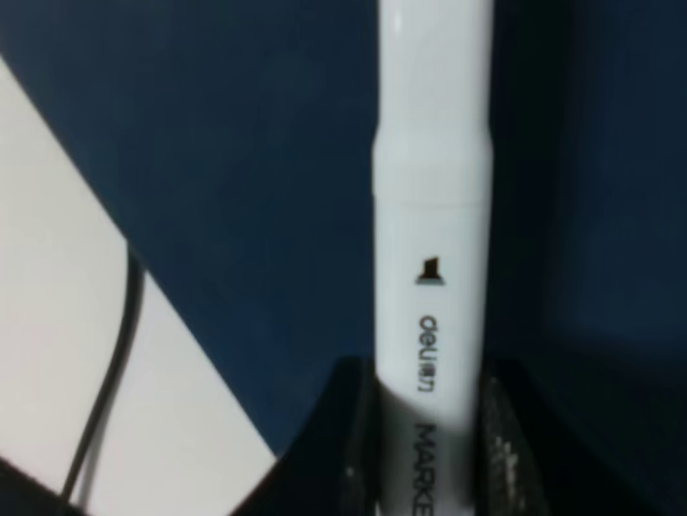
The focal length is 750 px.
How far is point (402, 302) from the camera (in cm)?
9.8
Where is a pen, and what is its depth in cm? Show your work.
Location: (435, 207)
Edge pixels: (374, 217), (490, 219)
Size in pixels = √((490 - 374)² + (219 - 217)²) = 116 px
Physical size ≈ 1.5 cm
Distance = focal length × physical size / size in pixels = 750 × 1.5 / 116 = 9.7 cm
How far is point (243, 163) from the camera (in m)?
0.137
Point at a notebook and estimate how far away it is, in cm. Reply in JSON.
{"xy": [645, 169], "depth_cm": 13.1}
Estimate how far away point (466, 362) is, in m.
0.101
